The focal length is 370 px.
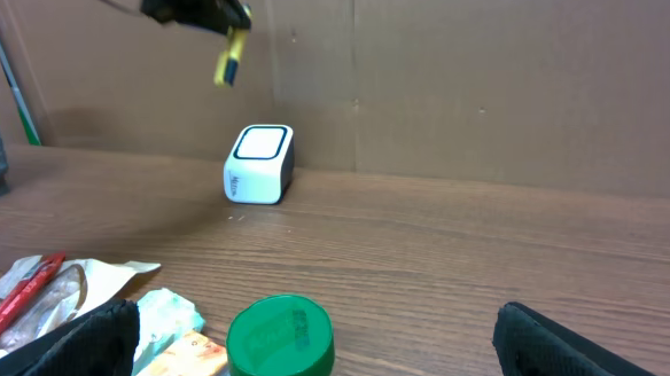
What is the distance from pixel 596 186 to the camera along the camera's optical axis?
0.554m

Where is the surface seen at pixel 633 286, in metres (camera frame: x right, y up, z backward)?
(0.294, -0.096, -0.377)

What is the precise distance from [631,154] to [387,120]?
1.113 feet

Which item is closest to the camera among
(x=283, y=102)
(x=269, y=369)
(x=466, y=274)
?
(x=269, y=369)

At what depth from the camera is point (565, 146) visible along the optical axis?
54.5 centimetres

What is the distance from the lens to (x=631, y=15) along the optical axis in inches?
18.15

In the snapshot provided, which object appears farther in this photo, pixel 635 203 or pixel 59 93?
pixel 59 93

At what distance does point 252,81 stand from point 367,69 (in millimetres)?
210

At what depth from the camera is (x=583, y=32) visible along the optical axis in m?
0.482

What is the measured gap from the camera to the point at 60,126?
87.6 cm

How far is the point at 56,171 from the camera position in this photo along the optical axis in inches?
28.06

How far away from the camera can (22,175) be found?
0.700 metres

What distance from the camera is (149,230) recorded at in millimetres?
497

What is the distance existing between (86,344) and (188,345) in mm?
242

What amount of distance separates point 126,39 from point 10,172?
0.357 m

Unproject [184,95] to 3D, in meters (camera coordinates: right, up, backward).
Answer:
(-0.297, 0.182, -0.717)

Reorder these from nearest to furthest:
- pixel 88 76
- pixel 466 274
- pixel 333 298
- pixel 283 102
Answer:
pixel 333 298, pixel 466 274, pixel 283 102, pixel 88 76

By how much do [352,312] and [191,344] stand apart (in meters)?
0.146

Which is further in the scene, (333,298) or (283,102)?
(283,102)

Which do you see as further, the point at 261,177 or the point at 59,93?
the point at 59,93

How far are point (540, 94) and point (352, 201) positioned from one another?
0.303m

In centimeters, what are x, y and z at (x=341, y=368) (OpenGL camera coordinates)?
(0.5, -14.4, -29.9)

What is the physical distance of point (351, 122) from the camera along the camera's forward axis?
629mm
